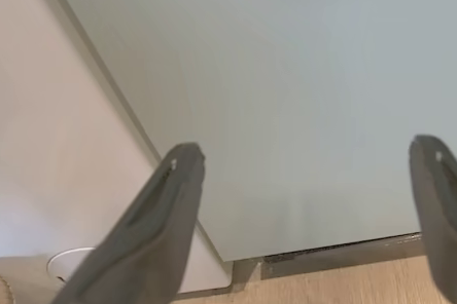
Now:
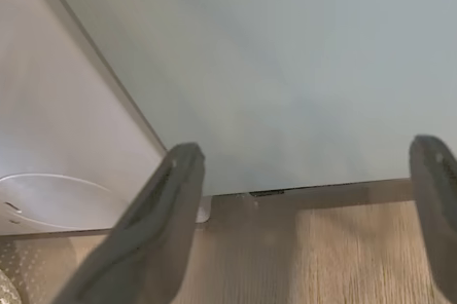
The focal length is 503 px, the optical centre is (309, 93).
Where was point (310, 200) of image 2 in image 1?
[317, 263]
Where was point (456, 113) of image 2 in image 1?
hidden
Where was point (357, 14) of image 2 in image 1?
[344, 105]
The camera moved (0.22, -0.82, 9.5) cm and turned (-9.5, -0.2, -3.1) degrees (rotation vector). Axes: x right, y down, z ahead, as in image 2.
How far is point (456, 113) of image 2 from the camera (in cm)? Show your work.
Same point in image 1: hidden, so can't triangulate
Depth by eye ≈ 32.7 cm
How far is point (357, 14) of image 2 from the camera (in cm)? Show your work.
Same point in image 1: (344, 105)
Lens distortion: small
Corrected for the turn = (344, 105) rotated by (9.5, 0.2, 3.1) degrees = (348, 23)
Parallax in x = 348 - 357 = -9 px, too small to triangulate
Depth by eye ≈ 25.6 cm
